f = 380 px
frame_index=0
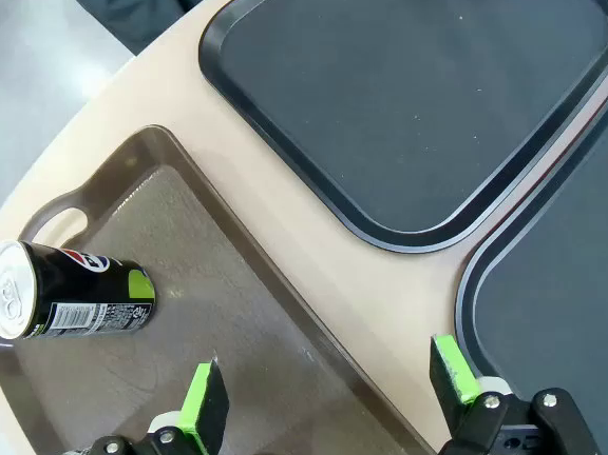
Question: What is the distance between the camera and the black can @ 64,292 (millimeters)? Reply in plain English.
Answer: 167 mm.

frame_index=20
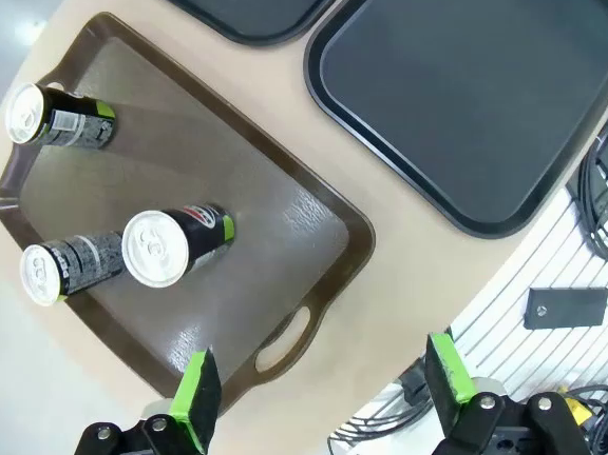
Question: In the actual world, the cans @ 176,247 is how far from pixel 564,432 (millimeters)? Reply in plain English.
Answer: roughly 235 mm

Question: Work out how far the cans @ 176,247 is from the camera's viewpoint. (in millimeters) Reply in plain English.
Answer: 245 mm, roughly.

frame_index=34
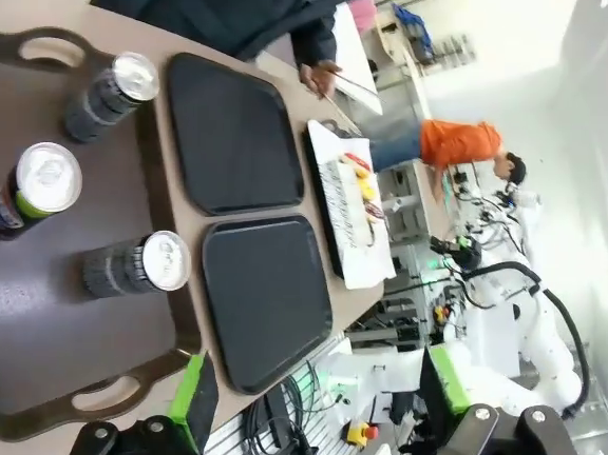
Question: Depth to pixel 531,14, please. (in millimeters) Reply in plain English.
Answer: The camera is 3424 mm from pixel 531,14.

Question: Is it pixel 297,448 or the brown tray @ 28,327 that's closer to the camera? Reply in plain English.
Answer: It looks like the brown tray @ 28,327 is nearer.

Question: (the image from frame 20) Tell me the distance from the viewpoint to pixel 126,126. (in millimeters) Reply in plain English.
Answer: Roughly 360 mm from the viewpoint.

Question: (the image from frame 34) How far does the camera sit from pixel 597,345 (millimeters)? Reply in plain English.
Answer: It's roughly 3665 mm from the lens.

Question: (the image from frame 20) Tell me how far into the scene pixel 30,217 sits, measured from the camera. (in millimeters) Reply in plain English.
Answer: It's 389 mm away.

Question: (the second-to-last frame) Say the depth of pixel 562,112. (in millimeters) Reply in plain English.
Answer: 313 mm.

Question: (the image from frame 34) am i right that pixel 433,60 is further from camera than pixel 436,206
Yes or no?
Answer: Yes

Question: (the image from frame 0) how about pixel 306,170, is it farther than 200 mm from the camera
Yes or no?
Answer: Yes

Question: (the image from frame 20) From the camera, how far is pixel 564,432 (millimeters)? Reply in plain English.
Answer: I'd estimate 68 mm.

